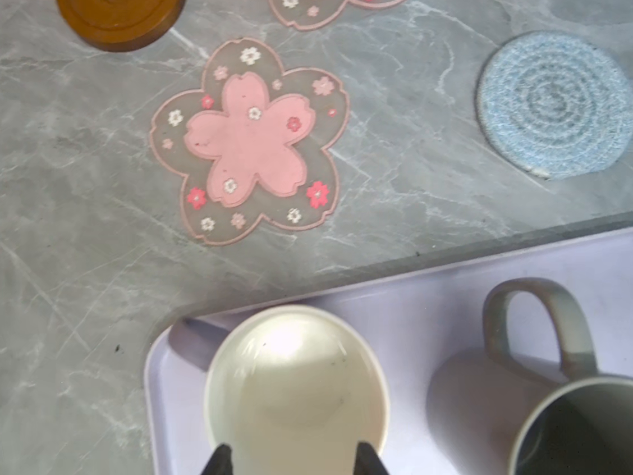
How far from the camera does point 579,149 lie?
11.06 inches

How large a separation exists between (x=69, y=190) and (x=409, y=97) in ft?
0.891

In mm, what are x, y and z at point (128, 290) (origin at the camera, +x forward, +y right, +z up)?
(272, -141, -37)

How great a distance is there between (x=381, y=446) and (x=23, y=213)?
0.989 feet

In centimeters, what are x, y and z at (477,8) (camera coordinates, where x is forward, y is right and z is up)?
(30.7, 12.4, 16.6)

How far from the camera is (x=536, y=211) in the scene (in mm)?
280

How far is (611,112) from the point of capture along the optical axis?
285 mm

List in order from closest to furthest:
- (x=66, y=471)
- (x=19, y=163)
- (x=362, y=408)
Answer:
(x=362, y=408)
(x=66, y=471)
(x=19, y=163)

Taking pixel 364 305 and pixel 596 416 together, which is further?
pixel 364 305

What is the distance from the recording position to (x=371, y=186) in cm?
28.4

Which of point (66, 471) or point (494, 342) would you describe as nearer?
point (494, 342)

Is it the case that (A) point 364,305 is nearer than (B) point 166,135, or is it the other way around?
(A) point 364,305

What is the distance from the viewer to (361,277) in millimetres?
273

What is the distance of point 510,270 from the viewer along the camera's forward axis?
27.0cm

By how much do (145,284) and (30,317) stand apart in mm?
91

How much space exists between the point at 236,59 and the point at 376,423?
0.262m

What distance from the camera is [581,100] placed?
11.28 inches

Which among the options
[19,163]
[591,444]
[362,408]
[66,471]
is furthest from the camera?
[19,163]

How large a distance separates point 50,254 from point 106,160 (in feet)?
0.263

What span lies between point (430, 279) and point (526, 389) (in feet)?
0.359

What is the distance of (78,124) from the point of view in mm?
294

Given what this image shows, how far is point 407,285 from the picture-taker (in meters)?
0.268

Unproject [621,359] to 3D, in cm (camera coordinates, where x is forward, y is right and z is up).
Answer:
(26.0, 20.0, -7.5)
